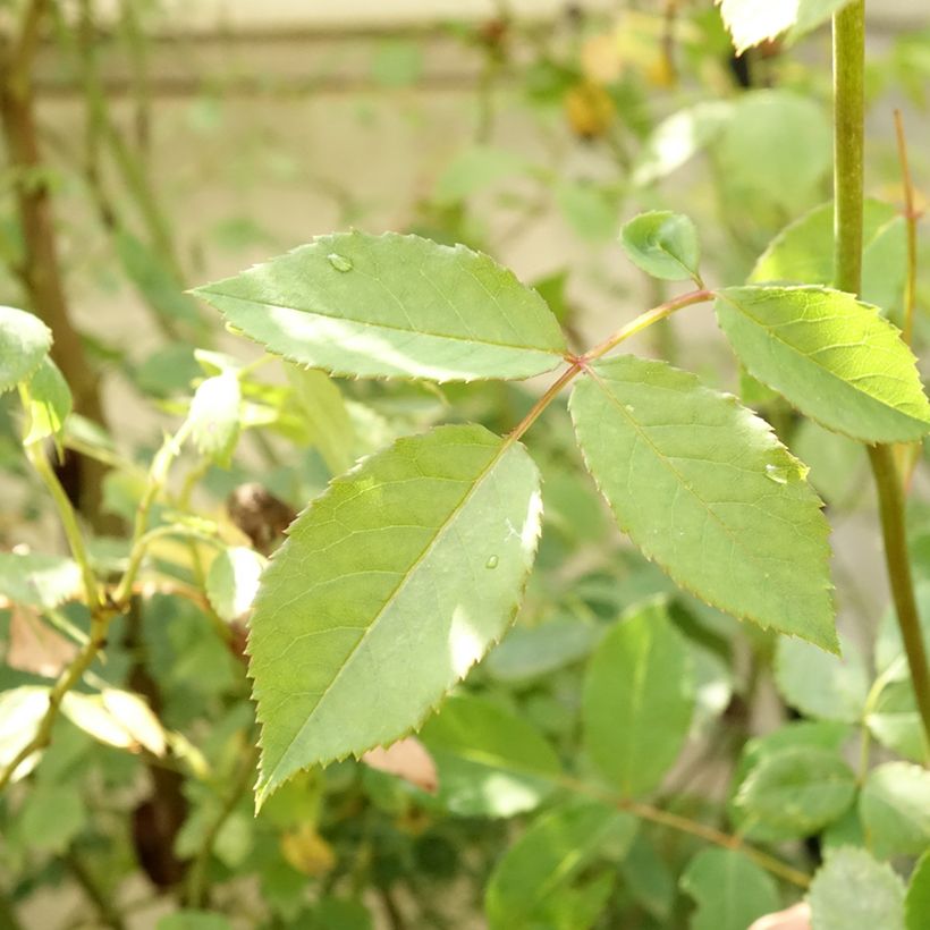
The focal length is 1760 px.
[request] How far does the leaf midrib at pixel (379, 324) lie from the point of view of this shot? (in cm) Format: JSON
[reply] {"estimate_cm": 20.9}
[request] How wide is the green stem at pixel (62, 509) where the fingers would close on it? (in cm) Format: JSON
[reply] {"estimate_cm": 0.2}
[request] What is the true length of the green leaflet at pixel (388, 595), not its size in pixels? (in cm) Format: JSON
[reply] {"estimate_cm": 5.0}
[request] Tell me: the thin branch at pixel (911, 233) or the green leaflet at pixel (388, 595), which is nearer the camera? Format: JSON
[reply] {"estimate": "green leaflet"}
[request] What distance is there between the green stem at pixel (62, 509) and the leaf midrib at pixel (379, 324)? (in cm) Format: JSON
[reply] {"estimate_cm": 6.7}
[request] How far back from the lens is the green stem at pixel (62, 509)? (in cm) Format: JSON
[reply] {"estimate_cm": 25.0}
